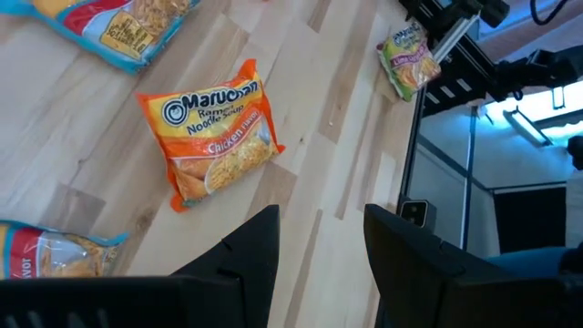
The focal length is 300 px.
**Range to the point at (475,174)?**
87.2 in.

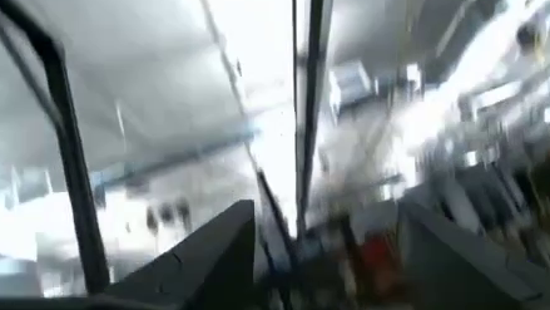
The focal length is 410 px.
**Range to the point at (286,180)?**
123.9 in.

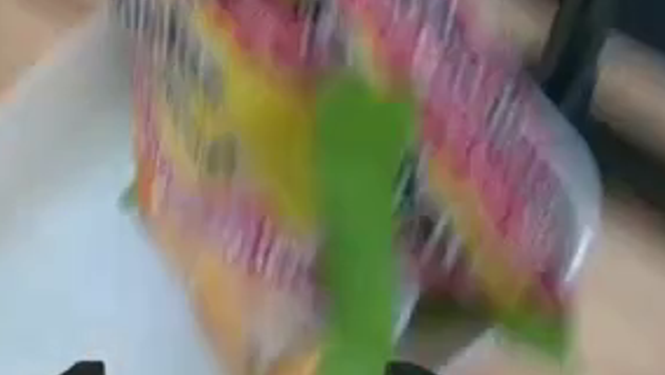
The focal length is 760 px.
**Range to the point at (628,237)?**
10.9 in.

